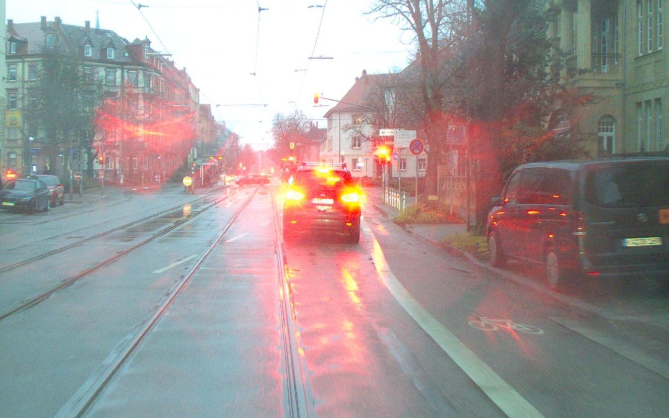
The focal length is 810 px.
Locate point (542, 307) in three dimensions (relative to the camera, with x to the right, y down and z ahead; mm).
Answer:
(2692, 1219, 10759)

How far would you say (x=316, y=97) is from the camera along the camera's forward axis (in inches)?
1917

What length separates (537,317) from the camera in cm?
993

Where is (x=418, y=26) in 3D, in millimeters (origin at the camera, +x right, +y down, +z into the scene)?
(2930, -6049, 28314)

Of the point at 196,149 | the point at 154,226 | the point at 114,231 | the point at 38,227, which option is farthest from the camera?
the point at 196,149

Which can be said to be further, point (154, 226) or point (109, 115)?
point (109, 115)

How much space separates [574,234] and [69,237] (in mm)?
13007

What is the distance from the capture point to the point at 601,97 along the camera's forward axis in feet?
115

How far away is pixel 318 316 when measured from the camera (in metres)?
9.08

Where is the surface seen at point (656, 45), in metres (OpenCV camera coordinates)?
(12.64, -6.13, 32.47)

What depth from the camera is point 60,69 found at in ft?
226

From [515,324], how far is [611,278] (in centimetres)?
293

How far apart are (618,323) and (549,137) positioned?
2417cm

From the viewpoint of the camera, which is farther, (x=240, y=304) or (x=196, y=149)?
(x=196, y=149)

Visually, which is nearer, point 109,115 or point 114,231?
point 114,231

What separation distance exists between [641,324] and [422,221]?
18622 millimetres

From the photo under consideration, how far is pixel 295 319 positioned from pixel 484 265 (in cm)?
754

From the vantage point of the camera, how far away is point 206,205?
199 feet

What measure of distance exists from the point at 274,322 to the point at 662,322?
4.17 m

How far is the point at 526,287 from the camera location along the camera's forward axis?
1286 cm

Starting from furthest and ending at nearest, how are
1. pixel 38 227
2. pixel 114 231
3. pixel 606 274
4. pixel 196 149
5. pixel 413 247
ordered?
pixel 196 149 → pixel 38 227 → pixel 114 231 → pixel 413 247 → pixel 606 274

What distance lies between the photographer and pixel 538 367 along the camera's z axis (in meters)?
7.06

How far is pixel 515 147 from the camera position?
97.4 ft
